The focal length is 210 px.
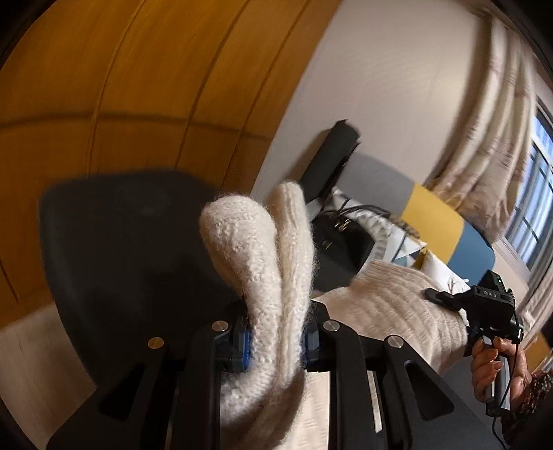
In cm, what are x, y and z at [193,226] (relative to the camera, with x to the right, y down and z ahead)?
(-17.5, -1.2, 44.8)

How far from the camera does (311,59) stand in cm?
111.6

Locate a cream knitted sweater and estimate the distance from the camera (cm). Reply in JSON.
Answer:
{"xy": [262, 263], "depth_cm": 9.7}

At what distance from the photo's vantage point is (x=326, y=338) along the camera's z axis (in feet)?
0.26

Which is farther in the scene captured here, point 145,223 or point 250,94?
point 250,94

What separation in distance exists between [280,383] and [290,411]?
0.053 ft

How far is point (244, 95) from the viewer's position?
85.0cm

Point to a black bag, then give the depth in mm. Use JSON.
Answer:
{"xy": [346, 242], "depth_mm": 821}

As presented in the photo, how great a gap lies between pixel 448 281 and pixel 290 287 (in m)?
1.09

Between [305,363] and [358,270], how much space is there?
770 mm

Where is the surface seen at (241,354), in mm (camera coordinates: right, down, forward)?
(-12, 48, 72)

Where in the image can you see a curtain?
[483,121]

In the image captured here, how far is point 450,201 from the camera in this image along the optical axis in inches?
36.30

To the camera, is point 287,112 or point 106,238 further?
point 287,112

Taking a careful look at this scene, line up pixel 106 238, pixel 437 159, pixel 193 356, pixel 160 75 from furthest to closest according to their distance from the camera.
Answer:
pixel 437 159 → pixel 160 75 → pixel 106 238 → pixel 193 356

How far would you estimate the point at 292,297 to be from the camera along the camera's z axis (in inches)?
3.55

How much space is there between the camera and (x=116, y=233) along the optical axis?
1.053ft

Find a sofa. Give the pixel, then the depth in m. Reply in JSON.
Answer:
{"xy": [445, 225], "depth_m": 0.846}

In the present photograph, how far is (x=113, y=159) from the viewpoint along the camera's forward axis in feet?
1.57

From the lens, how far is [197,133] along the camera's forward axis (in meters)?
0.75

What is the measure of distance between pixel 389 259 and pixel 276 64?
1142 millimetres
